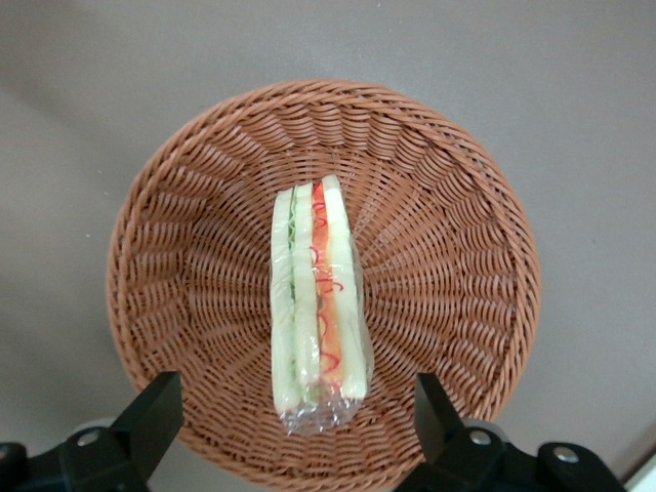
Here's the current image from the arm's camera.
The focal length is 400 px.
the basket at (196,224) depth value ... 12 in
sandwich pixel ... (314,312)
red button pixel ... not in this picture
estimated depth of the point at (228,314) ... 12 in
